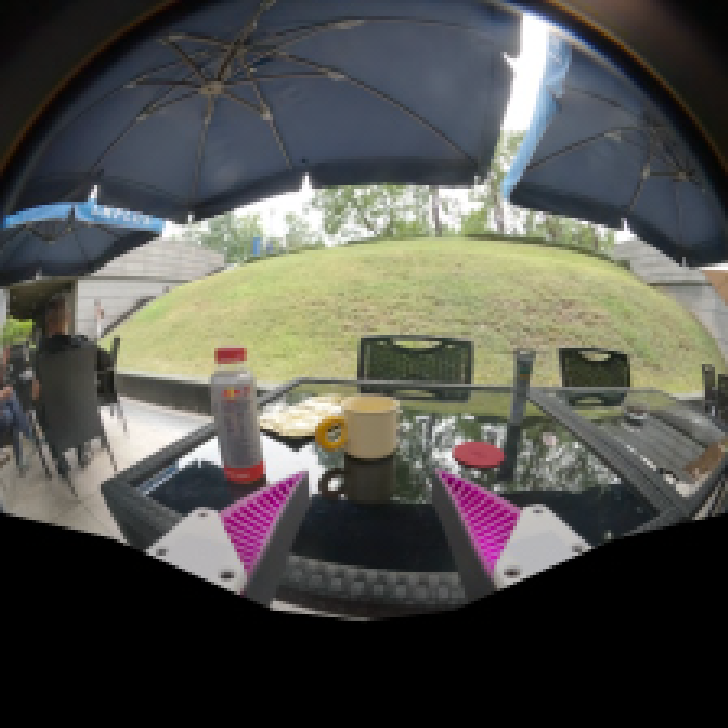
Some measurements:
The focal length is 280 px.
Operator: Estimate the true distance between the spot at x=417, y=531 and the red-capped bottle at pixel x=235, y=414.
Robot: I'd say 0.248 m.
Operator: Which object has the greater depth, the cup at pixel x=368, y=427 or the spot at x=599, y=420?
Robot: That would be the spot at x=599, y=420.
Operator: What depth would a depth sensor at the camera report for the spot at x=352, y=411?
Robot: Somewhere near 0.404 m.
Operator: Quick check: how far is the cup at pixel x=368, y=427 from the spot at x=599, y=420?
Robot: approx 0.581 m
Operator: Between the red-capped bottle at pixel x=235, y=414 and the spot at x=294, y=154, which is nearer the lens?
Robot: The red-capped bottle at pixel x=235, y=414 is closer to the camera.
